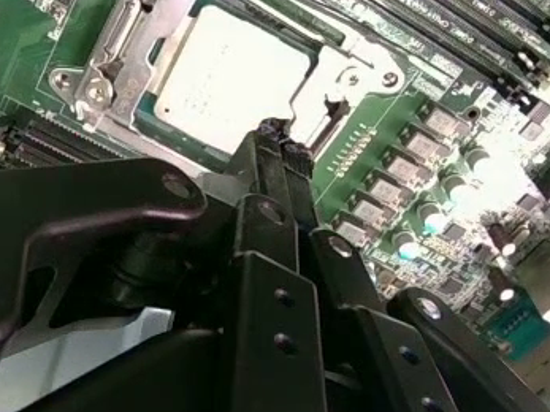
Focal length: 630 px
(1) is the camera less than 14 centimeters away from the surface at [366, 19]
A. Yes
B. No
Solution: B.
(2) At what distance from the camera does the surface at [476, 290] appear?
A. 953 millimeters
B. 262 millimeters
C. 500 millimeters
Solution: B.
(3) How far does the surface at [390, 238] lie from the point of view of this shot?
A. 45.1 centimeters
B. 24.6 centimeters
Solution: B.
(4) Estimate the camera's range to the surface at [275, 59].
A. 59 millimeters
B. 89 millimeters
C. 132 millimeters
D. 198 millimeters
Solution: D.
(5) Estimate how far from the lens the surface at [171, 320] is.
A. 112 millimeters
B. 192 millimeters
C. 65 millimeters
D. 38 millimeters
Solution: A.
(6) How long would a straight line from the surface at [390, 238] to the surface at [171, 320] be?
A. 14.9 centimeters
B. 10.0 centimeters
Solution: A.
